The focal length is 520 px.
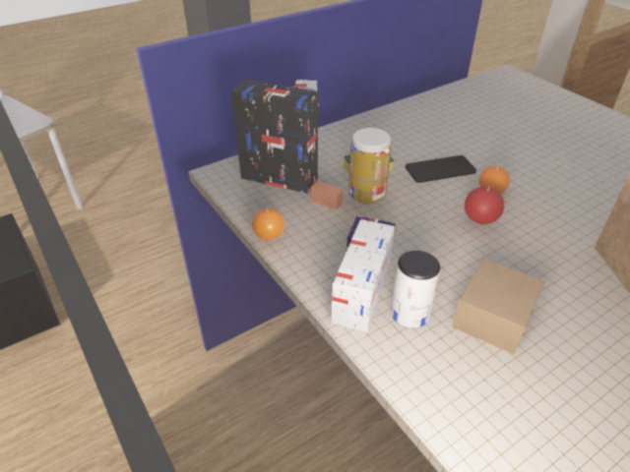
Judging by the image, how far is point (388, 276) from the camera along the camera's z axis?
959 mm

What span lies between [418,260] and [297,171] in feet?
1.330

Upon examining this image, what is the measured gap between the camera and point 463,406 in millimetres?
760

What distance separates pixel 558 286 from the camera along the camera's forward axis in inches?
36.99

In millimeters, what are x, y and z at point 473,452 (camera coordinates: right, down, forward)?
(215, 293, 707)

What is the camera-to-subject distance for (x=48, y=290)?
2.098 m

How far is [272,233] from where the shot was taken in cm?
100.2

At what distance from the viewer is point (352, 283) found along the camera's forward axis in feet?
2.665

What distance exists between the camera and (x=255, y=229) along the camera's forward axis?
3.304 feet

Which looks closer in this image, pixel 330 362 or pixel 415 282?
pixel 415 282

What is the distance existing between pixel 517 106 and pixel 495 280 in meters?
0.788

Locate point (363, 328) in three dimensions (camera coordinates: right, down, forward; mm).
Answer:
(80, 152, 858)

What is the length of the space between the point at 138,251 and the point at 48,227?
6.291 ft

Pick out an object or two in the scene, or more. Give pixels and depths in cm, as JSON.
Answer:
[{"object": "block", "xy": [327, 195], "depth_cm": 109.7}, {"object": "phone", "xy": [440, 168], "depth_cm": 121.1}, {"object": "can", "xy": [414, 288], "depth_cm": 80.2}, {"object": "box", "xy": [277, 134], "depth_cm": 108.0}]

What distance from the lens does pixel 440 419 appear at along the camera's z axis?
744mm

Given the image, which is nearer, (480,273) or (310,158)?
(480,273)

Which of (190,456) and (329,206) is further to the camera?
(190,456)

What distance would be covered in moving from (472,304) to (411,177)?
448mm
